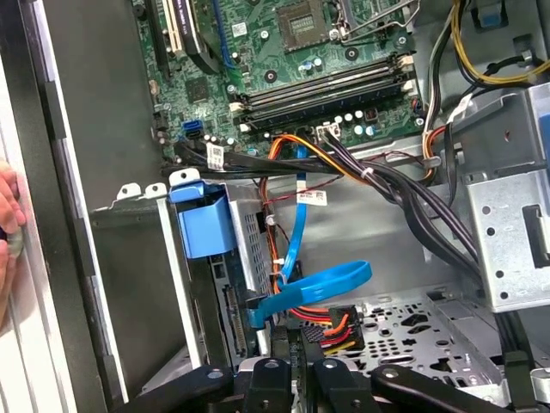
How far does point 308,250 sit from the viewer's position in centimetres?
33.5

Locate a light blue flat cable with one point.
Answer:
(314,288)

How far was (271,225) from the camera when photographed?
263 millimetres

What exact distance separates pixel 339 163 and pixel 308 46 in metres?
0.128

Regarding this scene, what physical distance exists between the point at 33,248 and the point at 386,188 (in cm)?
38.8

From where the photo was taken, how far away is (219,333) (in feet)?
0.622

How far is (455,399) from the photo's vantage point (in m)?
0.093

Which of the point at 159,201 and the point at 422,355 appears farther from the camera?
the point at 422,355

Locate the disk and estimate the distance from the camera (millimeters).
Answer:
[204, 224], 184 millimeters

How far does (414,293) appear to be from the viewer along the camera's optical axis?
31.7 centimetres

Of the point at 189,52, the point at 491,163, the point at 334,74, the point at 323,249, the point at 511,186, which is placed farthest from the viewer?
the point at 323,249

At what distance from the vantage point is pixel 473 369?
0.188 m

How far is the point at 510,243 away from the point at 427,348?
10.0 centimetres

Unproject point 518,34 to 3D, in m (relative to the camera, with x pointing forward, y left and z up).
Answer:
(0.289, -0.210, 0.150)

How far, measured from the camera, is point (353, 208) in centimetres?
32.6

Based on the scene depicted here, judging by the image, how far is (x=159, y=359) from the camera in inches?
9.82

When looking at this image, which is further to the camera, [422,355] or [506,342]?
[422,355]

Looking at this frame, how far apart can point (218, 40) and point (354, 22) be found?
120 millimetres

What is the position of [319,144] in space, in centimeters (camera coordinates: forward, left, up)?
(29.3, -4.0, 5.7)
